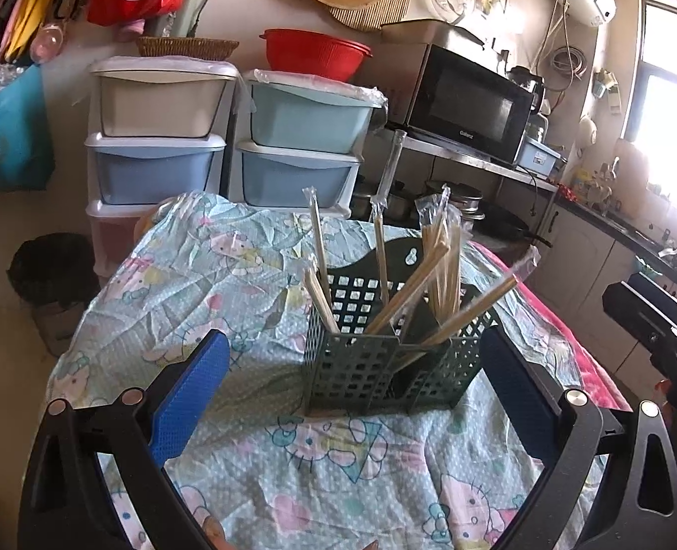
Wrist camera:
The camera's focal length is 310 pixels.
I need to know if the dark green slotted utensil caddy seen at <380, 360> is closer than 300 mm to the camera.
Yes.
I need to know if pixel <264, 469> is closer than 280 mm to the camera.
Yes.
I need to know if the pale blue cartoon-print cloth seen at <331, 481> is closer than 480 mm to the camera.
Yes.
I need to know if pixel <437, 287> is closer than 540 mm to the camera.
Yes.
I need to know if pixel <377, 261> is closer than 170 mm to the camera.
No.
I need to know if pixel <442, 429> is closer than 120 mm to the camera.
No.
